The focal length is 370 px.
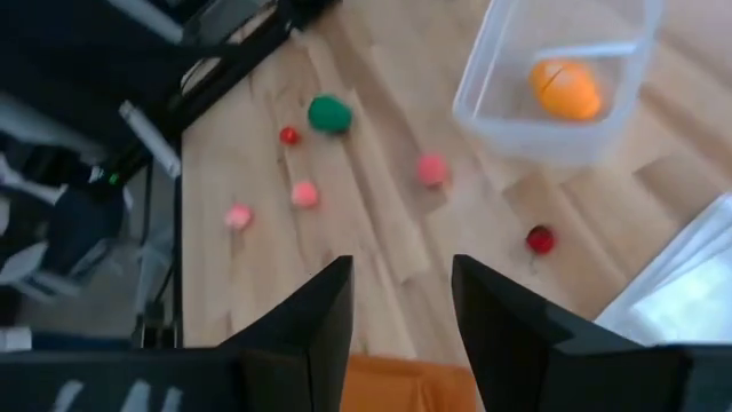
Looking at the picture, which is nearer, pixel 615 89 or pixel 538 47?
pixel 615 89

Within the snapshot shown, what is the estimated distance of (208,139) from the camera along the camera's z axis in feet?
2.170

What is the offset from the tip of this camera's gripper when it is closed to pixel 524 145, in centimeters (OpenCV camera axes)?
(11.5, -6.9, 20.0)

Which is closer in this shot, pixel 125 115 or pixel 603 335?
pixel 603 335

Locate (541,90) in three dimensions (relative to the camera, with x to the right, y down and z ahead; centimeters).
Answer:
(14.7, -10.1, 32.4)

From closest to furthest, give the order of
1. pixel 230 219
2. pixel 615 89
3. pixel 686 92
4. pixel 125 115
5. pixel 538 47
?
pixel 686 92 < pixel 615 89 < pixel 538 47 < pixel 230 219 < pixel 125 115

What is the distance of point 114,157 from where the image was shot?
0.787 m

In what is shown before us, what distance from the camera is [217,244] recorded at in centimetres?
53.3

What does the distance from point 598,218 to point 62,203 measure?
2.289m

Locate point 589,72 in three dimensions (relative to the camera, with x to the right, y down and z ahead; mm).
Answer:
(184, -114, 315)

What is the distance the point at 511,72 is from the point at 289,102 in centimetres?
33.2

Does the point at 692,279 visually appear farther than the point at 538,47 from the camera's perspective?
No

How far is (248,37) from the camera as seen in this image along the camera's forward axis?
0.672 meters

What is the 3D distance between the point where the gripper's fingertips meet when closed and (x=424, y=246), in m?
0.256

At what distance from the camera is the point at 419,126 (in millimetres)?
419

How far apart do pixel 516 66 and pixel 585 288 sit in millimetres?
230

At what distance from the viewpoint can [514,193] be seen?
0.333 m

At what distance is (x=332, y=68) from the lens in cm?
54.7

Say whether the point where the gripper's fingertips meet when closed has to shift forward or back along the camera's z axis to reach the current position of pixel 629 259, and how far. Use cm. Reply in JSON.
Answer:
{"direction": "forward", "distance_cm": 16.1}

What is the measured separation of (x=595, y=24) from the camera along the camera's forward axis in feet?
1.153

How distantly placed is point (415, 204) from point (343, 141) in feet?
0.480

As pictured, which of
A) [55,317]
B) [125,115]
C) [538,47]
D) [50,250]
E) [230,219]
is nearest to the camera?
[538,47]

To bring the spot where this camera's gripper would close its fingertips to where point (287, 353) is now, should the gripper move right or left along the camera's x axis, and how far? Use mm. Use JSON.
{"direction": "left", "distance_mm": 23}

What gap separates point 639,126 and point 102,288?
2510 millimetres

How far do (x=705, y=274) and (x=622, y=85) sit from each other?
0.545 ft

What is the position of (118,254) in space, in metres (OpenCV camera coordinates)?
(-1.134, 0.212, 1.640)

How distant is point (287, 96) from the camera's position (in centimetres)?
57.9
